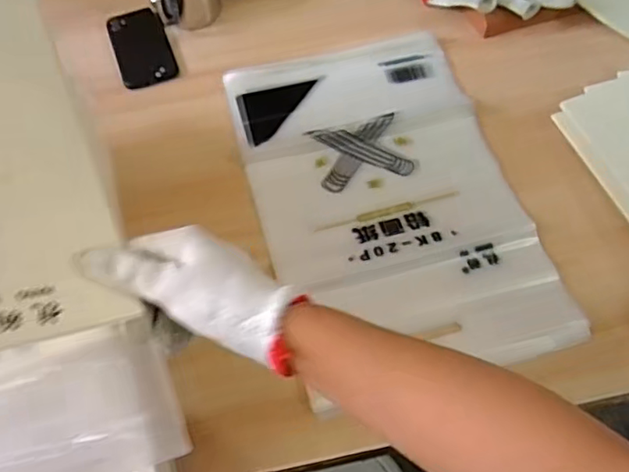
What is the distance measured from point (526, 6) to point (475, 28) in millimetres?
68

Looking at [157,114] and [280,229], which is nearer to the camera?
[280,229]

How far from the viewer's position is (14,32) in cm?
44.3

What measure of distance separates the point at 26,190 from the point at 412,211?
0.420 meters

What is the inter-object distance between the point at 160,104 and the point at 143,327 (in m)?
0.452

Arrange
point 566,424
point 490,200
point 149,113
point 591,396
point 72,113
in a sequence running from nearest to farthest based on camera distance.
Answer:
point 566,424
point 72,113
point 591,396
point 490,200
point 149,113

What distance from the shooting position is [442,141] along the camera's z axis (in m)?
0.709

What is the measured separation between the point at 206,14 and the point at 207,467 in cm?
60.3

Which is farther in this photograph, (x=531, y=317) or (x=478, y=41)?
(x=478, y=41)

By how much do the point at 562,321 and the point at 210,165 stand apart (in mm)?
424

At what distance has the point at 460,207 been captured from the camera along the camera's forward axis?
2.164 ft

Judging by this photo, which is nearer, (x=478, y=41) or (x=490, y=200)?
(x=490, y=200)

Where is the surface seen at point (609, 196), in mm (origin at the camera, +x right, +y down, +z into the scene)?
(327, -45, 660)

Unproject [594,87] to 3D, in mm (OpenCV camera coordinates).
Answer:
(339, -180, 715)

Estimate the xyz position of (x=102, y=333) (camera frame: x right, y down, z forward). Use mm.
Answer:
(-129, 59, 359)

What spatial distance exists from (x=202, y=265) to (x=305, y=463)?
29.4 cm

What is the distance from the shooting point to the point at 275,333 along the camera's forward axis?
0.338 m

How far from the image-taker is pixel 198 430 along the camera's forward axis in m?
0.554

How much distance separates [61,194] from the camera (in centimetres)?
38.0

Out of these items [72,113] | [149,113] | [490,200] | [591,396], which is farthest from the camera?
[149,113]

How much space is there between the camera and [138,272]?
355mm

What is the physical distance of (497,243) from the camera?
2.116 ft

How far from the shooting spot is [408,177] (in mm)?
693
